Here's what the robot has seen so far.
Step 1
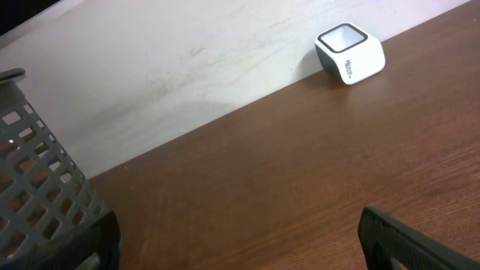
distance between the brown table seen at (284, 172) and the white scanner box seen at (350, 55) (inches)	10.5
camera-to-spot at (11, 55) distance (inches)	21.0
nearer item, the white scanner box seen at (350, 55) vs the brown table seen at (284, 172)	brown table
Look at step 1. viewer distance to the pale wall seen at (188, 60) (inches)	22.4
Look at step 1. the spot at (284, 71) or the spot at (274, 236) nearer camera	spot at (274, 236)
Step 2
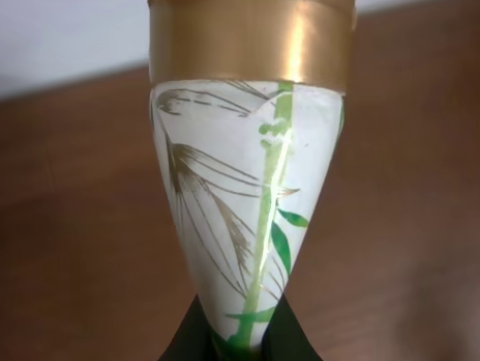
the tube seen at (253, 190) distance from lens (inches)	2.3
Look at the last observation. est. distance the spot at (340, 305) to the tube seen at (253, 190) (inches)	14.6
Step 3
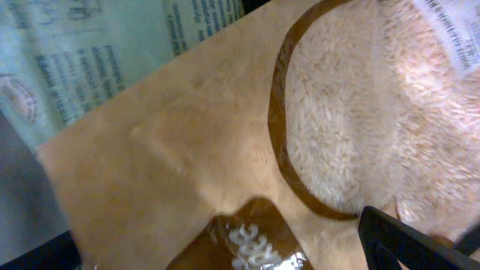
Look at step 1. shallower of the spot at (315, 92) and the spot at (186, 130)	spot at (315, 92)
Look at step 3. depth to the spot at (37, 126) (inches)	3.3
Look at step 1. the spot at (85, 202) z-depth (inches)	13.9
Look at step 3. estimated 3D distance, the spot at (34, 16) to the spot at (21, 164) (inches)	2.0
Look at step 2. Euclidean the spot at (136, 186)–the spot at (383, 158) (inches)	12.8
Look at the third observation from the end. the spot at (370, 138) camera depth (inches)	13.5
